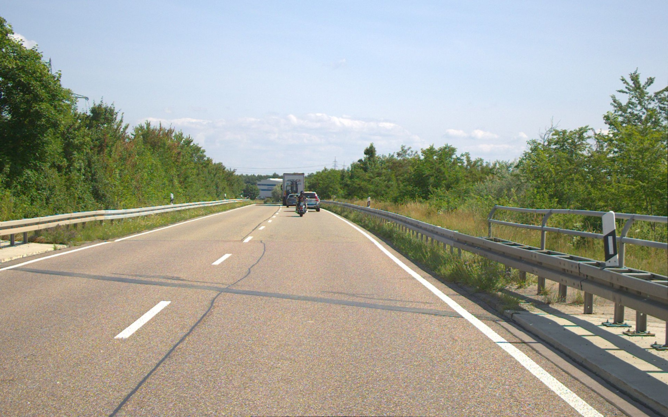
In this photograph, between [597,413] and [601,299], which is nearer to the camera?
[597,413]

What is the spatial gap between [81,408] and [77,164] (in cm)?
4579

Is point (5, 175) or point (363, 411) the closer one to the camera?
point (363, 411)

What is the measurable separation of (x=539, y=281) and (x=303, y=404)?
928 cm

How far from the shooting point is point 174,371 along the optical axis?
1004cm

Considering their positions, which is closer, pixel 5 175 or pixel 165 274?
pixel 165 274

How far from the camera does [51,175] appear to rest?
1912 inches

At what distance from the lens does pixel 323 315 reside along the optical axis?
583 inches

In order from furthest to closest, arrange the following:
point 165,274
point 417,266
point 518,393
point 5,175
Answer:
1. point 5,175
2. point 417,266
3. point 165,274
4. point 518,393

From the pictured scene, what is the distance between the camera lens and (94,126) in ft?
176

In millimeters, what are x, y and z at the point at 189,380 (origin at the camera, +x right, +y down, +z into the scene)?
(-1142, 1412, 9601)

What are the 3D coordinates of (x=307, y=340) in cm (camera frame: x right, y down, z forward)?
(-25, 139, 1220)

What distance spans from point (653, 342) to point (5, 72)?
36474 mm

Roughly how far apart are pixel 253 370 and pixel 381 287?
30.9 feet

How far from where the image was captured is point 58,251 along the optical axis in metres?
28.3

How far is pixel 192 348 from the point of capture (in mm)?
11474

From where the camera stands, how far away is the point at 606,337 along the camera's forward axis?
473 inches

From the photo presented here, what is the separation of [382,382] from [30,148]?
37.2m

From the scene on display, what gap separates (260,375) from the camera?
983cm

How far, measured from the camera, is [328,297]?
17331mm

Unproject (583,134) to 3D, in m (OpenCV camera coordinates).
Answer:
(11.66, -3.22, 55.11)

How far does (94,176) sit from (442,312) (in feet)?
140

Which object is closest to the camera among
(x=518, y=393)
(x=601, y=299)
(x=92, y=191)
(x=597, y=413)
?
(x=597, y=413)
